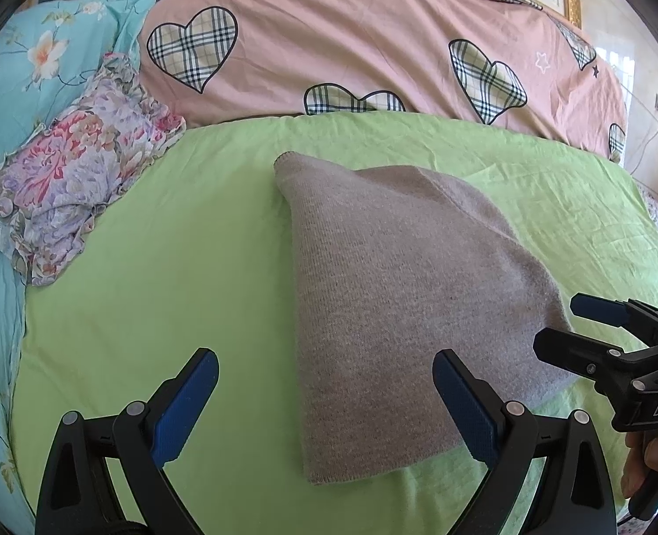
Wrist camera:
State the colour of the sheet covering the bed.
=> The sheet is light green.
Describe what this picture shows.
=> A folded greyish-beige knit item lies on a green sheet, with black gripper jaws in the foreground, a pink heart-patterned fabric behind, and floral and blue fabrics on the left.
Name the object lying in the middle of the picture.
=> A folded knitted garment
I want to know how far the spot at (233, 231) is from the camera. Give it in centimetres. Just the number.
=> 28.6
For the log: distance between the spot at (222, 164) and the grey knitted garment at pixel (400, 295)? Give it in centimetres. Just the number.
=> 33.8
